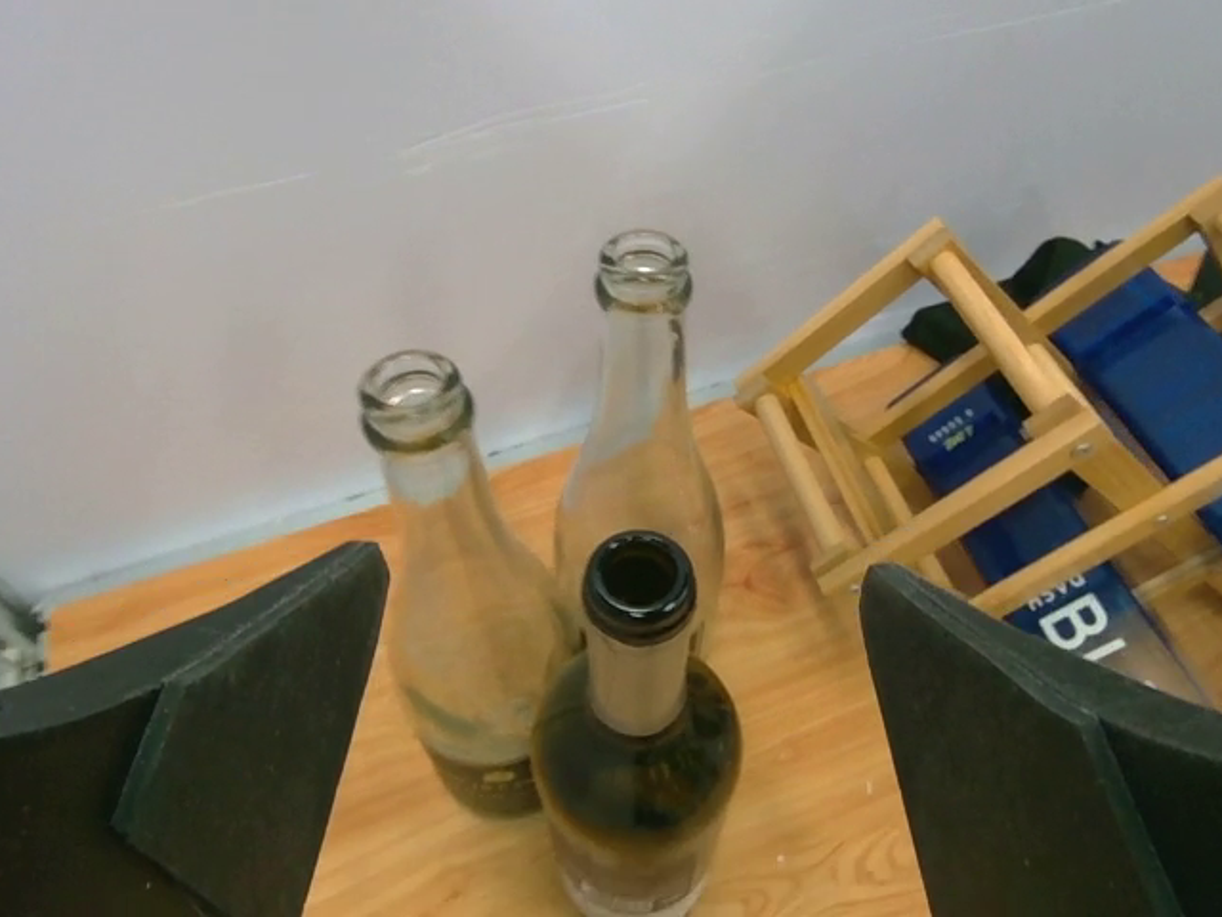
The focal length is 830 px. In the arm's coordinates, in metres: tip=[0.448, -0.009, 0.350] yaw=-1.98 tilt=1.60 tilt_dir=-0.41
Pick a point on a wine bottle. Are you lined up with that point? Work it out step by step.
Wine bottle: pixel (640, 486)
Where the gripper would land if lowered straight down: (642, 842)
Error right in the image ~ 0.000 m
Error up in the image ~ 0.131 m
Image right, in the arm's axes = (cos(yaw), sin(yaw)) = (cos(-1.98), sin(-1.98)) = (-0.398, -0.917)
Image up, in the arm's axes = (-sin(yaw), cos(yaw)) = (0.917, -0.398)
Move = error right * image right + error up * image up = 0.000 * (-0.398, -0.917) + 0.131 * (0.917, -0.398) = (0.120, -0.052) m
Target = tip + move = (0.448, -0.009) + (0.120, -0.052) = (0.568, -0.061) m
Length of the move = sqrt(0.120**2 + (-0.052)**2) = 0.131 m
Lined up (within 0.02 m)? 0.131 >= 0.02, so no
